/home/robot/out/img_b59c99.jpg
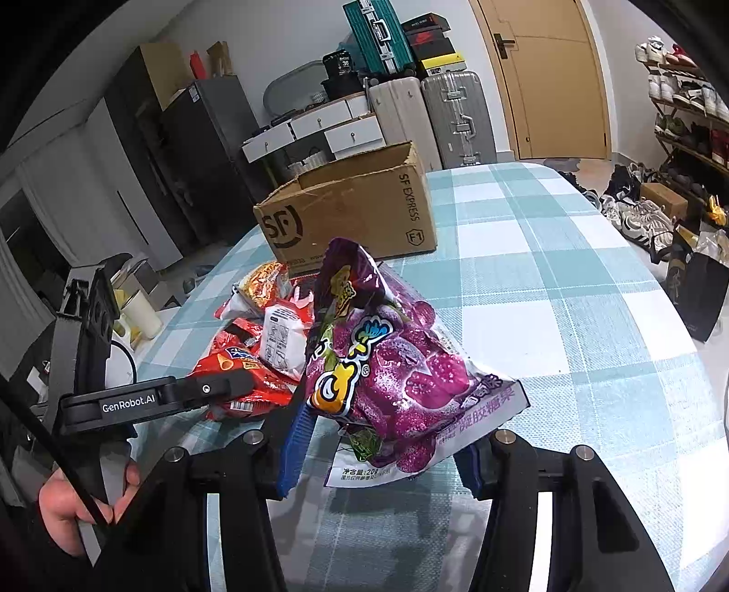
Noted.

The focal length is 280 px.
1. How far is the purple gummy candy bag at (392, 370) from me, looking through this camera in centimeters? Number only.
8.6
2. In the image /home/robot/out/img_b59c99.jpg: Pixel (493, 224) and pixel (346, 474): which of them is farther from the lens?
pixel (493, 224)
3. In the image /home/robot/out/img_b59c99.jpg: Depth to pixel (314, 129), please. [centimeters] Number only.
157.6
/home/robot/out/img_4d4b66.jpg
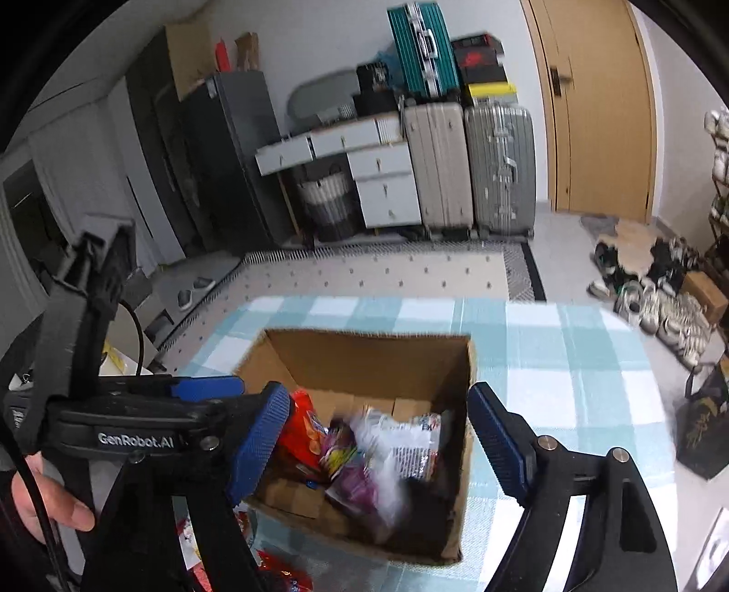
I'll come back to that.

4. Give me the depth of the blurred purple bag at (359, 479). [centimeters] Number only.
15.3
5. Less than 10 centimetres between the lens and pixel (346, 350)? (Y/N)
N.
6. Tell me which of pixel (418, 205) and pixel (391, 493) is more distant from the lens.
pixel (418, 205)
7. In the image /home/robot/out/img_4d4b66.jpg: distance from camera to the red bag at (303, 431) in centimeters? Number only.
20.2
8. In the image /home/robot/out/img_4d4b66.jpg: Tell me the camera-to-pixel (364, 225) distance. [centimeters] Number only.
187.1
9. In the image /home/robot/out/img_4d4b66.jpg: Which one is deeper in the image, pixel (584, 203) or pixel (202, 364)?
pixel (584, 203)
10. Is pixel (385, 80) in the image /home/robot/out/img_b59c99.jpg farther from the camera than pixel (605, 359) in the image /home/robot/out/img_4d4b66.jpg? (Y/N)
Y.
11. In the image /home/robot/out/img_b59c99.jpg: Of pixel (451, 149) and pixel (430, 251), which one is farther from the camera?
pixel (451, 149)
